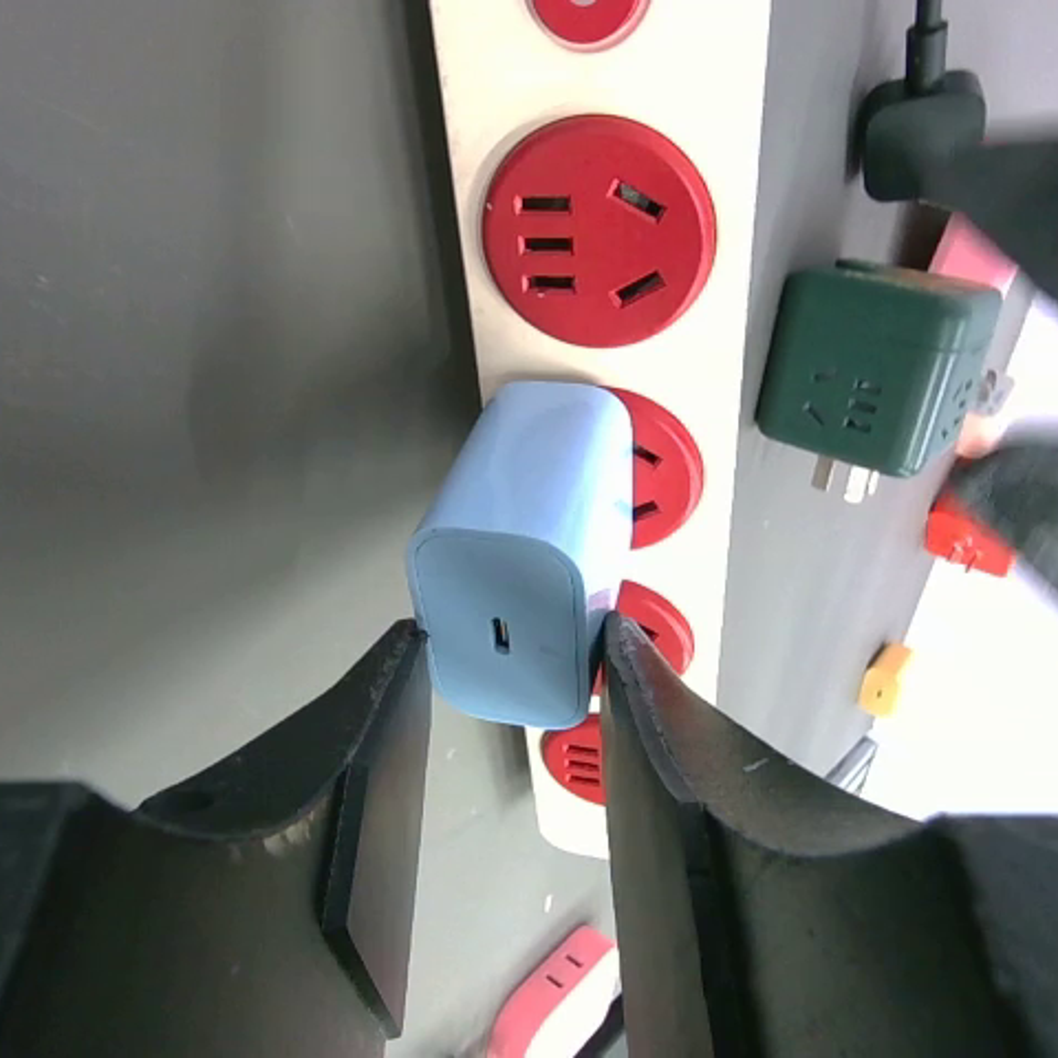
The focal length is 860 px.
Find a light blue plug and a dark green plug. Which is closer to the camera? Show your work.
Light blue plug: at (519, 552), depth ~ 12.5 cm
Dark green plug: at (880, 347), depth ~ 26.4 cm
Comparison: 12.5 < 26.4
Closer: light blue plug
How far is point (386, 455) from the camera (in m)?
0.164
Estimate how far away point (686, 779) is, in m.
0.080
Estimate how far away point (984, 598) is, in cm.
75.4
